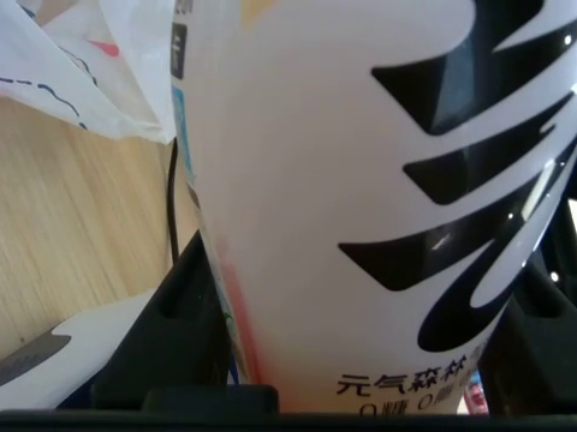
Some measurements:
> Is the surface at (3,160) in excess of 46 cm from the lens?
nope
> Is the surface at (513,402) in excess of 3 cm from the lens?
yep
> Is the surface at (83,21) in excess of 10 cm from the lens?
yep
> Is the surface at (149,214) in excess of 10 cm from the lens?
yep
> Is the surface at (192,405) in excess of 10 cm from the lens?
nope
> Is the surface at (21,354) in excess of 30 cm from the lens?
nope
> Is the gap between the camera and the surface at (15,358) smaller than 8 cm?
nope
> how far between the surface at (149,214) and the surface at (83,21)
about 12.5 cm
